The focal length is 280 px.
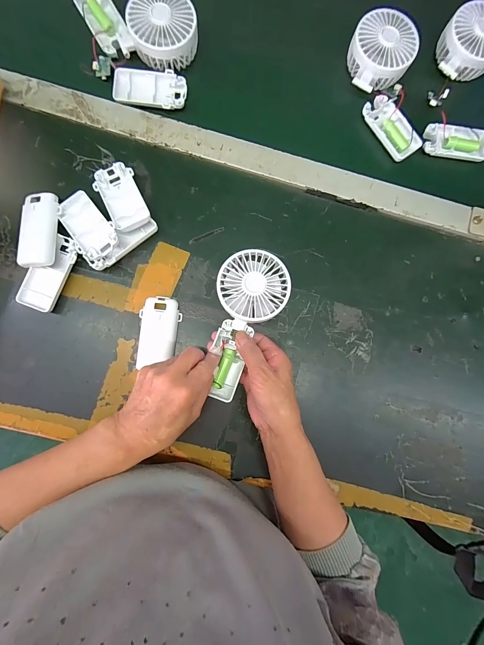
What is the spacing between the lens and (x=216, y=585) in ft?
0.70

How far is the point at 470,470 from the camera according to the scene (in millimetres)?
373

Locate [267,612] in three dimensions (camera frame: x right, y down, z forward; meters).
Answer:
(0.018, 0.213, 0.204)

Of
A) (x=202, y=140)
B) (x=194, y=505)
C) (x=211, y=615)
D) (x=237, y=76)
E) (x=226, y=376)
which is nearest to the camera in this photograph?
(x=211, y=615)

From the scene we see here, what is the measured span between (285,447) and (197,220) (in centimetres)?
30.3

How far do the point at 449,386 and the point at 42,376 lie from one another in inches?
21.00

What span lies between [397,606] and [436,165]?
1.43m

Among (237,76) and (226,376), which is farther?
(237,76)

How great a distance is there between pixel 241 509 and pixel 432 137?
551 mm

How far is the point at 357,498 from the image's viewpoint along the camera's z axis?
357 mm

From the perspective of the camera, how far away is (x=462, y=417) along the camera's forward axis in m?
0.38

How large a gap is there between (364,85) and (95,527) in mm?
597

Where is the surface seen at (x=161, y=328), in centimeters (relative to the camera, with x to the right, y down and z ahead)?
(-10.1, 0.8, 34.8)

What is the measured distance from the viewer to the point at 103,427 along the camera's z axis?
27.6 cm

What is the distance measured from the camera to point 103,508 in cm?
24.1

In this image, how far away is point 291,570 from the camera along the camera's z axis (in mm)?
245

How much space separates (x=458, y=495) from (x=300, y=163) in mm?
493

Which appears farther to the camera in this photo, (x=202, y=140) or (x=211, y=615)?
(x=202, y=140)

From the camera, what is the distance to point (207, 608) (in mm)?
199

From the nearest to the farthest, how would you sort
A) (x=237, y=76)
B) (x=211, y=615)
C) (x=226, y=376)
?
(x=211, y=615)
(x=226, y=376)
(x=237, y=76)

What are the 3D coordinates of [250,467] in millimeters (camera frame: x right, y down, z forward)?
(11, 182, 350)

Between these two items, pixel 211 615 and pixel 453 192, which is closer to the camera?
pixel 211 615

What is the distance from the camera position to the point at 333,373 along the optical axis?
37.5cm
